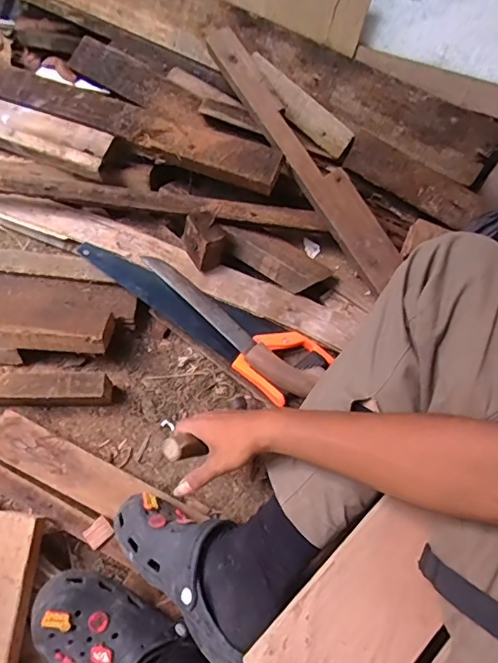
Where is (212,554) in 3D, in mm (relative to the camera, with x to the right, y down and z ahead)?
(-40, 250, 559)

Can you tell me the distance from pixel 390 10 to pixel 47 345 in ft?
2.425

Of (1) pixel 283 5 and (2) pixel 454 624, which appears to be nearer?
(2) pixel 454 624

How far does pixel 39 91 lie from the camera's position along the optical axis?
804mm

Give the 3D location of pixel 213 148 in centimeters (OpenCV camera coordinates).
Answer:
(-5.4, -28.0, 76.2)

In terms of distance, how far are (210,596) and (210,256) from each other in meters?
0.486

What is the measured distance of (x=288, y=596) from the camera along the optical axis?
1.712ft

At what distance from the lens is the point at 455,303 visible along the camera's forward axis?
47.7 cm

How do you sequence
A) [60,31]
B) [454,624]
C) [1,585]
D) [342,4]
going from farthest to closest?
[60,31] → [342,4] → [1,585] → [454,624]

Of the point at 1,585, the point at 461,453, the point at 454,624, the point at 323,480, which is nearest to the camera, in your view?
the point at 461,453

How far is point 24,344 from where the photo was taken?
29.42 inches

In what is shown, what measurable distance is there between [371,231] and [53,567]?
2.132 feet

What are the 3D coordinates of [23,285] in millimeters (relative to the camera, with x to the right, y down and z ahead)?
(-358, -73, 792)

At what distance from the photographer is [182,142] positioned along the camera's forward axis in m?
0.773

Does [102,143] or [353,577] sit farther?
[102,143]

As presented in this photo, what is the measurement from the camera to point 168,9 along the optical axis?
0.815 m

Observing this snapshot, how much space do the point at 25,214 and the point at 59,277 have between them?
14.4 cm

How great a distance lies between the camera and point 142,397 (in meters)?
0.794

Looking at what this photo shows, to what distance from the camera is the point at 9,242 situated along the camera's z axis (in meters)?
0.865

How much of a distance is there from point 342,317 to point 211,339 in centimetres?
21.3

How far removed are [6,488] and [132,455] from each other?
0.175 metres

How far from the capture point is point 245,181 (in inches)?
29.74
